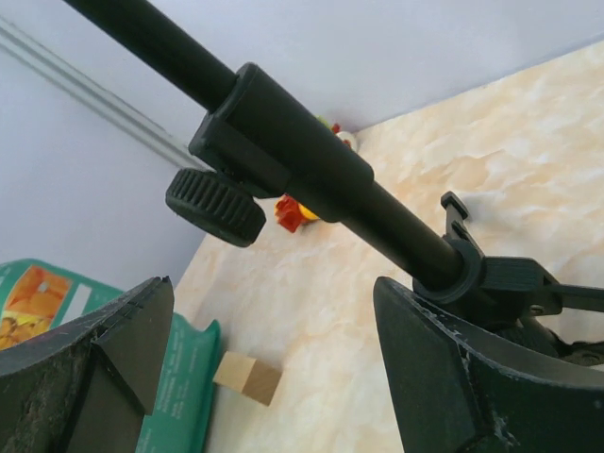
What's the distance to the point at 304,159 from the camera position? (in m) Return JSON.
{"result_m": 0.084}
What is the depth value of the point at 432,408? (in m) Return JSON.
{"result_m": 0.095}
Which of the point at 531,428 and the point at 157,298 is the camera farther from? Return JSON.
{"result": "point at 157,298"}
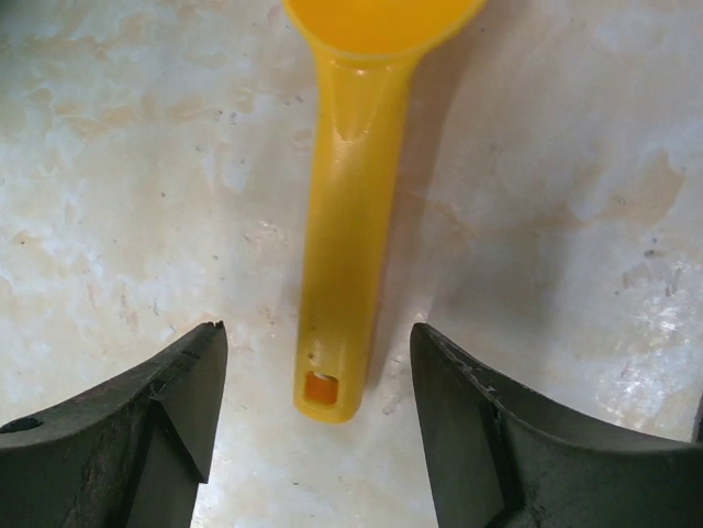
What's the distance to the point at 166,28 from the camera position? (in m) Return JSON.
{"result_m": 0.184}
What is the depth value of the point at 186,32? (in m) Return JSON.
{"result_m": 0.181}
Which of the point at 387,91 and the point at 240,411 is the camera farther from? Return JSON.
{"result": "point at 240,411"}
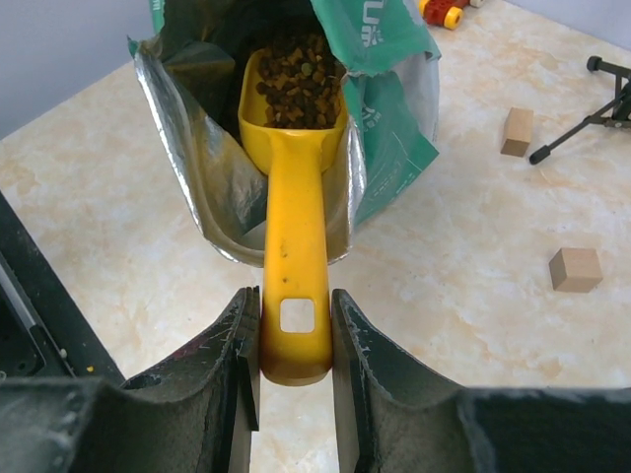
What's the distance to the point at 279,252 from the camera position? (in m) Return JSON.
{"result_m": 0.143}
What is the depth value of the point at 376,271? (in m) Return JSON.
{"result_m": 0.425}
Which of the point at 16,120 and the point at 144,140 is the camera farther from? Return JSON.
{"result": "point at 16,120"}
